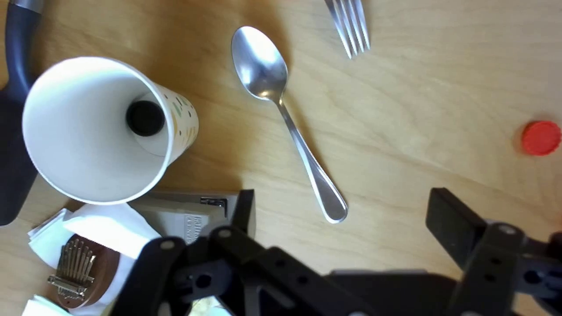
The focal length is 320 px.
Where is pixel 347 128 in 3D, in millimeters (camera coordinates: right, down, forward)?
(59, -29, 297)

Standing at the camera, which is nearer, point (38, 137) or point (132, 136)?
point (38, 137)

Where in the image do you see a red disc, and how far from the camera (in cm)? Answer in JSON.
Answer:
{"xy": [541, 138], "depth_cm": 29.1}

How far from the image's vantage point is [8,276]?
0.326 metres

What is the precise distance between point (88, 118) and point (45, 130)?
0.035 metres

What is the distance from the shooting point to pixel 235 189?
0.308 meters

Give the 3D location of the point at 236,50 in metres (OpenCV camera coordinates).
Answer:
(-0.039, -0.092, 0.269)

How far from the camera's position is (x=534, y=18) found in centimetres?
28.2

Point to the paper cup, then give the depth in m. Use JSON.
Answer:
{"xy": [90, 129], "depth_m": 0.237}

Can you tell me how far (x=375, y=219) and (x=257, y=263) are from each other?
0.241 meters

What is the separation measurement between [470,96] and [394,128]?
0.244 ft

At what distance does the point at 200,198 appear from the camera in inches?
11.69

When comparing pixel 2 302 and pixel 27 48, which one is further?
pixel 2 302

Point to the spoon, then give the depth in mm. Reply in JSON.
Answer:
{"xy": [309, 158], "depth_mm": 298}

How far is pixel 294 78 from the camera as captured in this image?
0.291 metres

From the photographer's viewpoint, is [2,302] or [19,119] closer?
[19,119]

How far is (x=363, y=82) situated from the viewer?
0.291 m

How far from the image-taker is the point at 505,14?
281 mm

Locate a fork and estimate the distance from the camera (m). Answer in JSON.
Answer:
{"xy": [349, 23], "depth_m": 0.277}

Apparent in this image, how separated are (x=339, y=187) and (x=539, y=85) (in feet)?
0.660

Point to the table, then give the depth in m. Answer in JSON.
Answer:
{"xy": [408, 123], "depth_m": 0.295}

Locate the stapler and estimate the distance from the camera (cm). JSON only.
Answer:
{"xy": [178, 217], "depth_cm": 25.4}

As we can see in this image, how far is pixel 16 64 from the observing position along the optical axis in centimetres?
27.5
